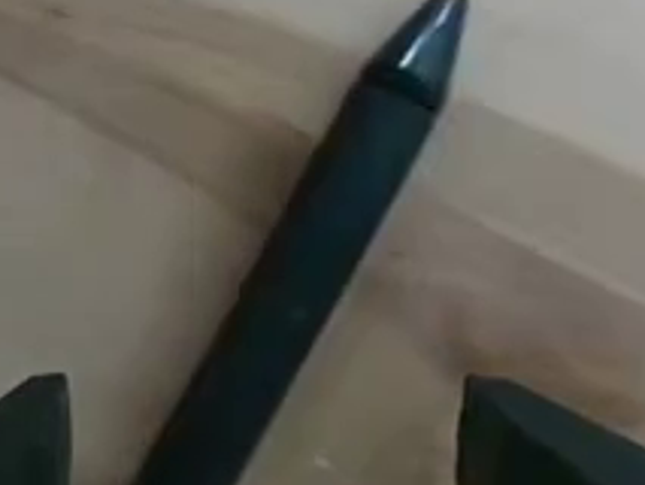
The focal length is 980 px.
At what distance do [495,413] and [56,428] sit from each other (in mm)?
42

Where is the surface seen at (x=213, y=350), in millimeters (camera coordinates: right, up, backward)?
(-12, -12, -109)

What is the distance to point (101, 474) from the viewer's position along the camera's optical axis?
0.360 ft

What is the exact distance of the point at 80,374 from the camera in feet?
0.359

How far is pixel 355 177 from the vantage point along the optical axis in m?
0.106

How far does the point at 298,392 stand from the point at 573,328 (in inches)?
1.26

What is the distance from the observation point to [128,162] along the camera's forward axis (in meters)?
0.110

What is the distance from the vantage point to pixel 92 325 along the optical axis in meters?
0.110

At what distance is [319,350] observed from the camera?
113mm

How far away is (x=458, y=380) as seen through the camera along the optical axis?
4.50 inches

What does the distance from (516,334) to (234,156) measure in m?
0.038

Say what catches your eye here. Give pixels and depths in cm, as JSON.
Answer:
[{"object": "black pen", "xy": [255, 374], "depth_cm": 10.7}]

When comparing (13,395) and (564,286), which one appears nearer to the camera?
(13,395)

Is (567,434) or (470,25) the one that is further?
(470,25)

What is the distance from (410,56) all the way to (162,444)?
0.163 feet

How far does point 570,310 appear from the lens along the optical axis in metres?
0.116

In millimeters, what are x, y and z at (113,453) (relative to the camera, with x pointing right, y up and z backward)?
(-24, -24, -110)

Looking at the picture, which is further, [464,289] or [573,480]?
[464,289]
